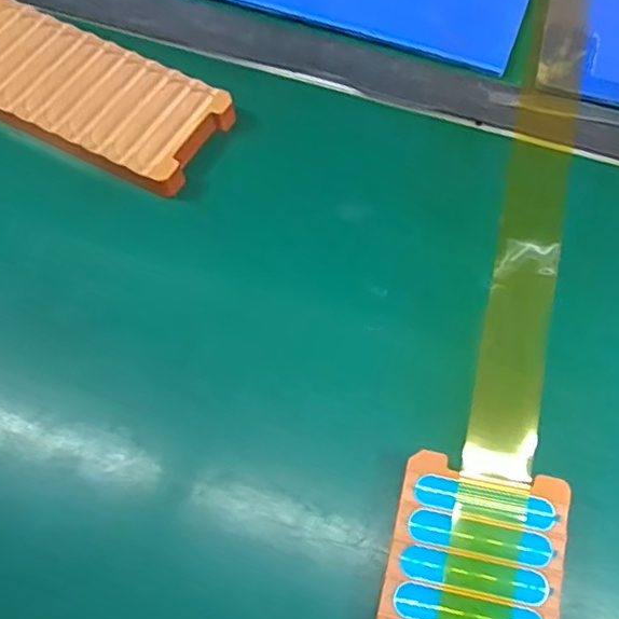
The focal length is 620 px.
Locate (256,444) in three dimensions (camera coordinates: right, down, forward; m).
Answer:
(-0.024, 0.067, 0.304)

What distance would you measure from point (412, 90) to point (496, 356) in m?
0.201

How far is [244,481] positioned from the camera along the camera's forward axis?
0.959 feet

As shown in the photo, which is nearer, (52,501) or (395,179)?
(52,501)

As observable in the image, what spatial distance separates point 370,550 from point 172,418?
116 millimetres

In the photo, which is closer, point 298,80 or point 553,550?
point 553,550

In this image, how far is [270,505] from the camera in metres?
0.284

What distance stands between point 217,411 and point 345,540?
3.61 inches

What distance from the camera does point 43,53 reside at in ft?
1.338

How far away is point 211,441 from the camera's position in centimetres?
30.6

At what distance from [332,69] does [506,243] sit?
18.0cm

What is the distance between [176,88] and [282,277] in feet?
0.451

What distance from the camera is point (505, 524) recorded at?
250 mm

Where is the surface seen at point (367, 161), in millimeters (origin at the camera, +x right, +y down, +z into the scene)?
(37, -85, 372)

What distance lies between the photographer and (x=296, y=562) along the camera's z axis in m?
0.268

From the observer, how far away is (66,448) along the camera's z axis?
30.3cm

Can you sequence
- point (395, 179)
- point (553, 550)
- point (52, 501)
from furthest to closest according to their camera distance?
point (395, 179)
point (52, 501)
point (553, 550)

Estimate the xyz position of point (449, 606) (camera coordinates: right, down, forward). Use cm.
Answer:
(5.8, 12.3, 24.2)

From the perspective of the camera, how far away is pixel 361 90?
0.403 metres

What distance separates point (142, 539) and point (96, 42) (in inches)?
11.76

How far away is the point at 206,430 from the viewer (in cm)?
30.9

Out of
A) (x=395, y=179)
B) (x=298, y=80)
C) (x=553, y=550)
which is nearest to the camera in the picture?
(x=553, y=550)
